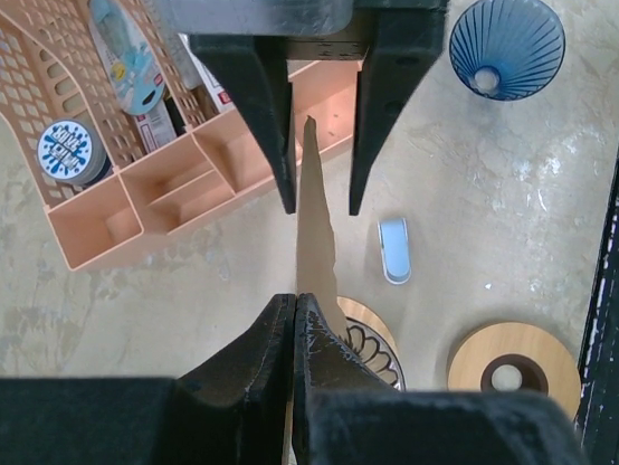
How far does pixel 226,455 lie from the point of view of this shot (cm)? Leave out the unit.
5.1
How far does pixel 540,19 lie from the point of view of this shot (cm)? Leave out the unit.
36.6
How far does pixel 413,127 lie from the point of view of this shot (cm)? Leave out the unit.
45.2
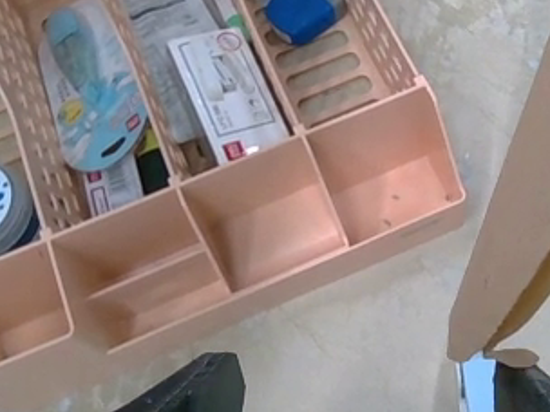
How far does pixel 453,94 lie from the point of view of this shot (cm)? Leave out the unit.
52.4
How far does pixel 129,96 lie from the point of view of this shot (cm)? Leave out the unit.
53.0
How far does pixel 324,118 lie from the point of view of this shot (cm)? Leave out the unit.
53.3
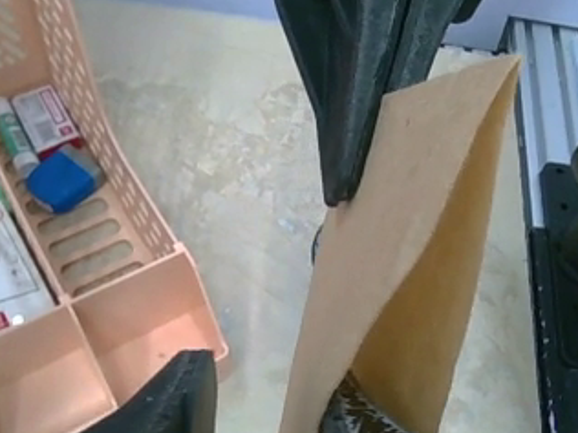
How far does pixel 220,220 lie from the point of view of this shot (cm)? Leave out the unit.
59.6
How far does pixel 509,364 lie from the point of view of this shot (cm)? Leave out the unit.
54.3
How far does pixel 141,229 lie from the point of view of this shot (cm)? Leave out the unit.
55.4
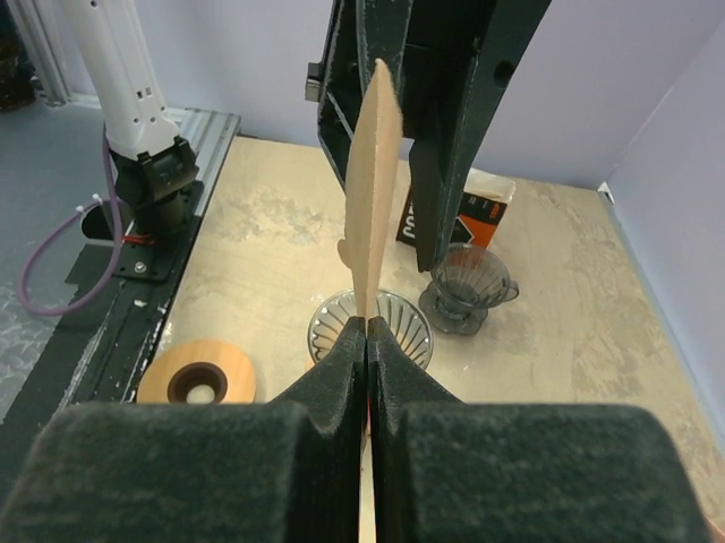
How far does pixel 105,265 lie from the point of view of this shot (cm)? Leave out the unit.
56.6
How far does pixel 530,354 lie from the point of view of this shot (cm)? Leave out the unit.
60.0
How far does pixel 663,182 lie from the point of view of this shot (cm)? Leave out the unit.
75.6
